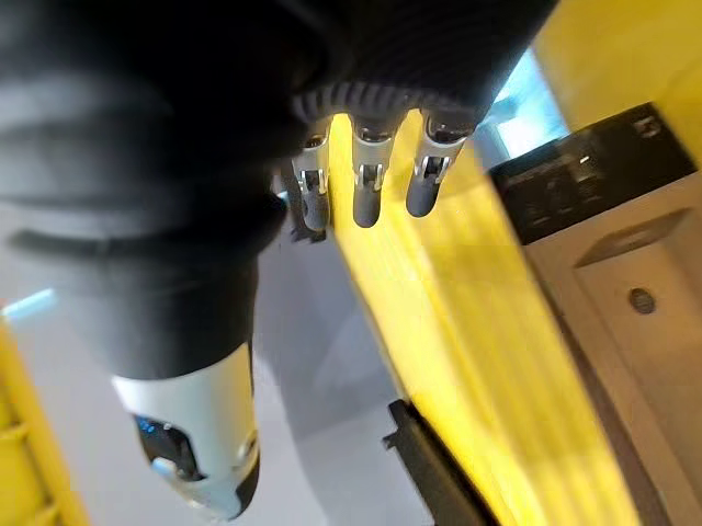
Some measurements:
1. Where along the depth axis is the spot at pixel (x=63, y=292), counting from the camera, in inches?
2.4
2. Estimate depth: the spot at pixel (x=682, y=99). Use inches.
14.6
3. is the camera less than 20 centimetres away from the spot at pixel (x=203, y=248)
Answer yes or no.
Yes.
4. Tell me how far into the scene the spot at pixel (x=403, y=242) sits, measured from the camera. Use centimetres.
21.8
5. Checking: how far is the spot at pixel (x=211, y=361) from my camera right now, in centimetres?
8.1
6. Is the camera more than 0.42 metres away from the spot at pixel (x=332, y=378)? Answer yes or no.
Yes.
